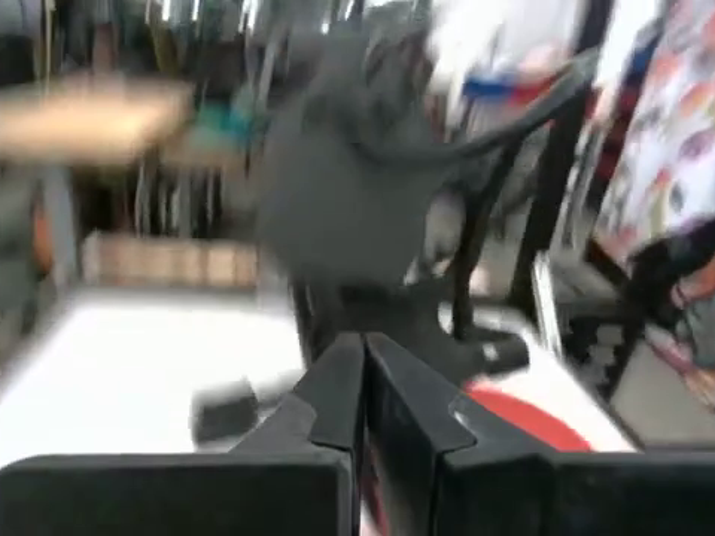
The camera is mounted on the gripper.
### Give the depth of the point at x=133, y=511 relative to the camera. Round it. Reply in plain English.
The range from the camera to the point at x=133, y=511 is 3 centimeters.

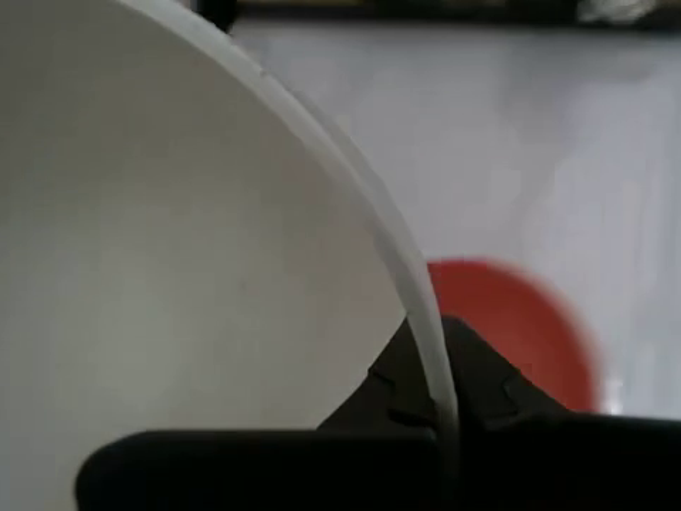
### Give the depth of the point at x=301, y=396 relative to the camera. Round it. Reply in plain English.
The range from the camera to the point at x=301, y=396 is 13 centimeters.

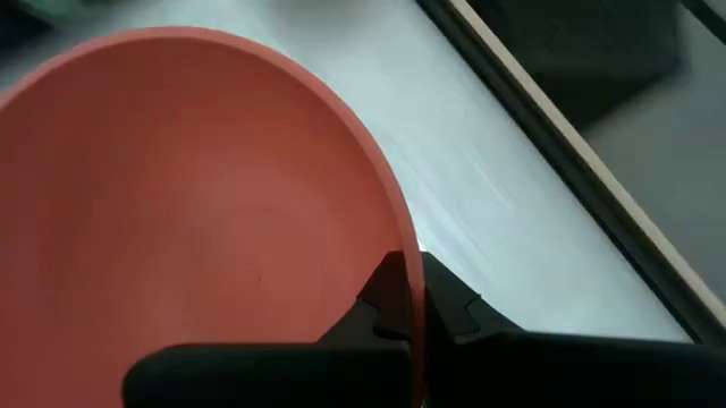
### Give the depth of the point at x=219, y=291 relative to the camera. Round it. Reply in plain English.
The range from the camera to the point at x=219, y=291 is 15 centimeters.

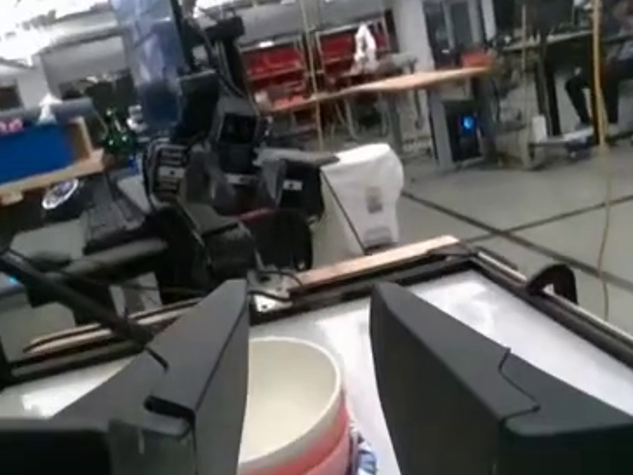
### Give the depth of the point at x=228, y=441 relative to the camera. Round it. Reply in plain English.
The range from the camera to the point at x=228, y=441 is 9 centimeters.

